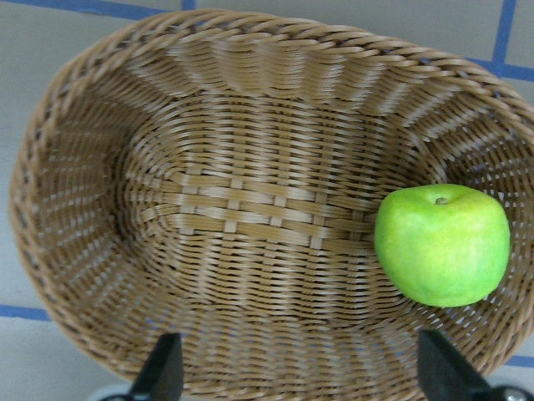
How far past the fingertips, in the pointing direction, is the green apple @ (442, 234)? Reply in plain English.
Along where the gripper points, the separation between its tips and the green apple @ (442, 234) is 83 mm.
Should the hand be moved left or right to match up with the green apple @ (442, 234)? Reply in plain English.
To center on the green apple @ (442, 234), the arm must translate right.
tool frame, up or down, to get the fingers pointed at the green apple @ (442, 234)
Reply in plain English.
To aim directly at the green apple @ (442, 234), the end effector must shift, in its own frame, up.
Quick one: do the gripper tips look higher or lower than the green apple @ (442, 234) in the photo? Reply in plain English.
The gripper tips are lower in the photo.
